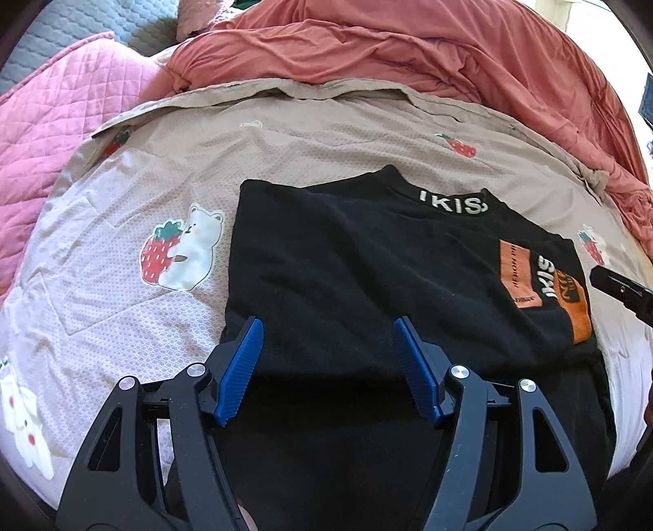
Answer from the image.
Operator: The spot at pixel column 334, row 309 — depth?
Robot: about 14.4 centimetres
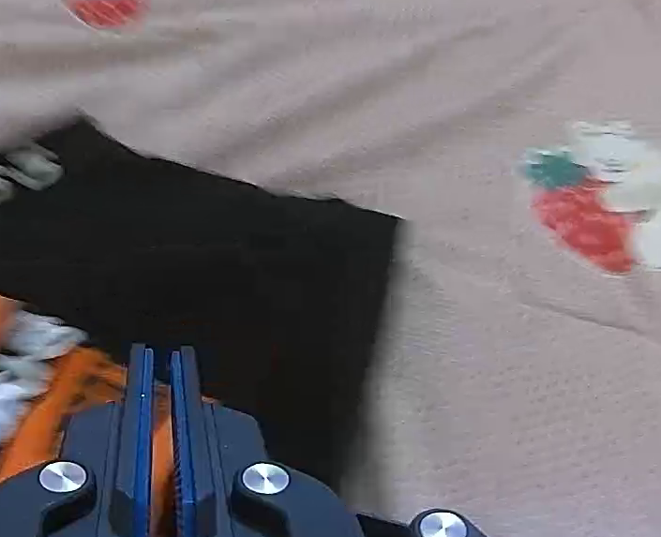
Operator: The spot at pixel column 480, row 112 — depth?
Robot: about 27.4 centimetres
